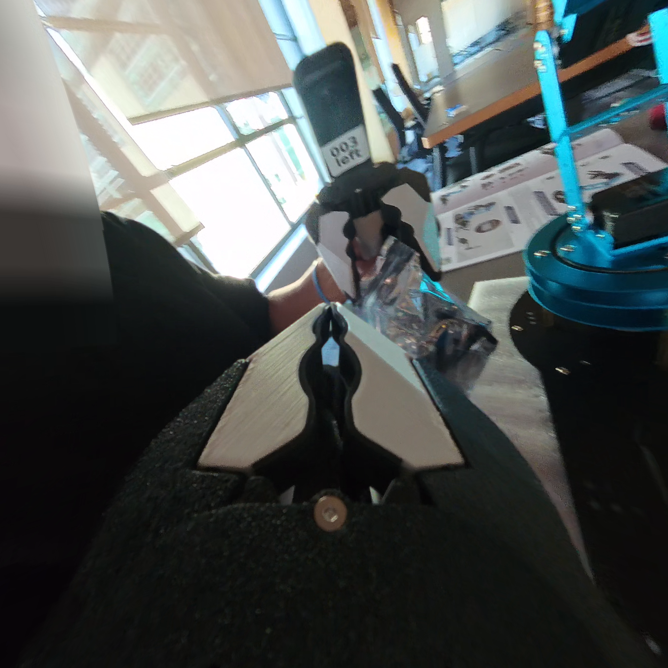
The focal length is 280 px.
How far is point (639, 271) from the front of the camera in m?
0.157

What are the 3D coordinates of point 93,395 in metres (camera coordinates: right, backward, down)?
(-0.208, -0.242, 0.053)

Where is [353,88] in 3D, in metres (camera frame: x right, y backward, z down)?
(0.014, -0.200, -0.176)

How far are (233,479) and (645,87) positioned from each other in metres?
1.354

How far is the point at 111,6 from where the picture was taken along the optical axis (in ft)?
5.086

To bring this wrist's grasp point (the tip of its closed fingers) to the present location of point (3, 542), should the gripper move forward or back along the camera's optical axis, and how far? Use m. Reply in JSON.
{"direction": "forward", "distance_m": 0.036}

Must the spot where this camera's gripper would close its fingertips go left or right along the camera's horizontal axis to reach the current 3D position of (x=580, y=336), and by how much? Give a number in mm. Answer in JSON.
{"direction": "right", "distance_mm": 193}

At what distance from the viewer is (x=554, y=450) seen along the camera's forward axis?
179 mm

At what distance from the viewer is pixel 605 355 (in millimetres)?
200

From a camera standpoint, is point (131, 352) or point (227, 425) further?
point (131, 352)

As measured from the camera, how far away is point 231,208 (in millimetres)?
2326

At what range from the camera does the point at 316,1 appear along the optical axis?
11.135 feet

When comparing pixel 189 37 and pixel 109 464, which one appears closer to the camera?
pixel 109 464

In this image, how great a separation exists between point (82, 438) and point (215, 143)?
266.1cm

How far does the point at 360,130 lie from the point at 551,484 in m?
0.283

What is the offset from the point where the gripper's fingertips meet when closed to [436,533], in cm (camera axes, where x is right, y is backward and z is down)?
(1.9, 10.4, 5.0)

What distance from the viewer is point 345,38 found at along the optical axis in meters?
3.568

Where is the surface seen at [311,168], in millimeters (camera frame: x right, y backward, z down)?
(-287, -3581, -2118)

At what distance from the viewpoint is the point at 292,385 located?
85 mm

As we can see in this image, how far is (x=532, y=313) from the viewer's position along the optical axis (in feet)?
0.841

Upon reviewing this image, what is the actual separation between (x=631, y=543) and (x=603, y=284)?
5.21 inches

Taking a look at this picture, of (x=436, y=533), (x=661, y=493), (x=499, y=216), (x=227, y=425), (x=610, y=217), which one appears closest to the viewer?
(x=436, y=533)

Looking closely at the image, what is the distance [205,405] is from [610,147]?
0.633 metres

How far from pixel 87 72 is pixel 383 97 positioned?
2137 millimetres

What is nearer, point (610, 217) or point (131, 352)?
point (610, 217)

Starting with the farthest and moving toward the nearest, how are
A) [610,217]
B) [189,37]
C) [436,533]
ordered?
[189,37] > [610,217] > [436,533]

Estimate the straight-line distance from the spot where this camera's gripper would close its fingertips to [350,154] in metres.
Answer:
0.168
